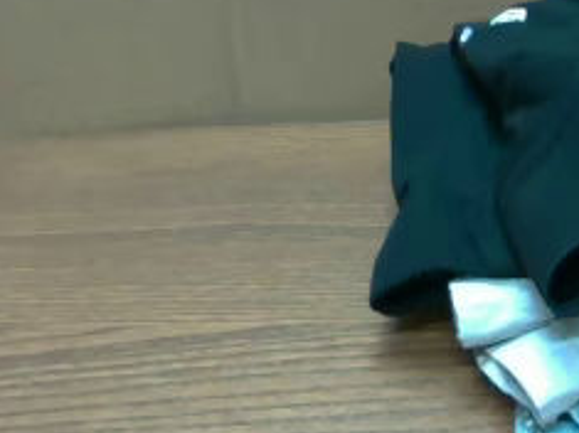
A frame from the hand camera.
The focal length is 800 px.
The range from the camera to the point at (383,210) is 50.8 centimeters.
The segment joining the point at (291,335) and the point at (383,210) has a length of 13.0 centimeters.
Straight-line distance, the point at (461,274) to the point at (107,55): 38.9 centimeters.
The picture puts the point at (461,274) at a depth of 34.1 centimeters.
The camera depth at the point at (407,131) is 43.0 centimeters.
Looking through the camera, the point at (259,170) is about 57.3 centimeters away.
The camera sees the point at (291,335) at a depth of 41.0 centimeters.
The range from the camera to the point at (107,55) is 62.6 centimeters.
